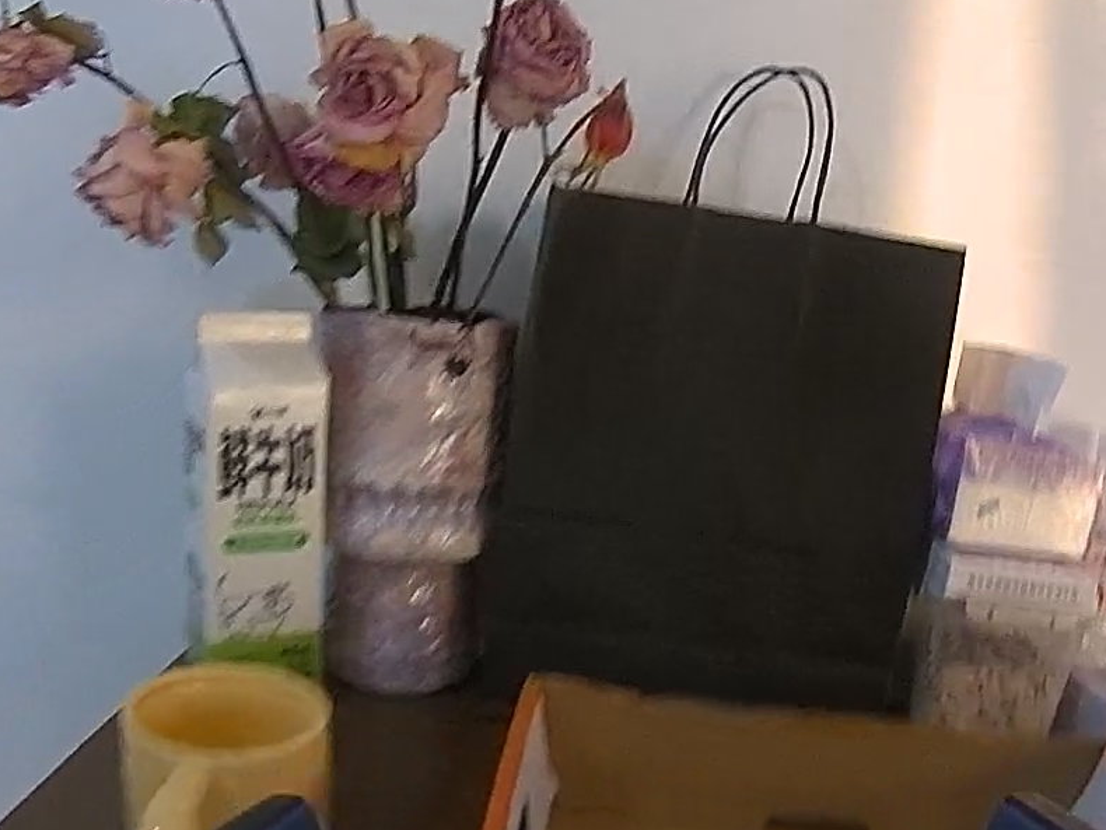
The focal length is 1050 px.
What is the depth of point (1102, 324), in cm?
71.2
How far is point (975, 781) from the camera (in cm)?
55.4
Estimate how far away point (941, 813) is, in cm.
55.9
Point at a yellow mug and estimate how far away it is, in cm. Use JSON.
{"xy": [177, 777], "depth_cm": 38.0}
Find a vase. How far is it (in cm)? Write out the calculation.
Location: (410, 380)
Opposite edges: (327, 498), (485, 509)
Size in the image = √((485 - 327)² + (509 - 498)²) = 158 px
True size ≈ 9.8 cm
Depth = focal length × true size / size in the image = 1050 × 9.8 / 158 = 65.1 cm
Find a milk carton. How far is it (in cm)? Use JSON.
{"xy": [255, 385], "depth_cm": 55.9}
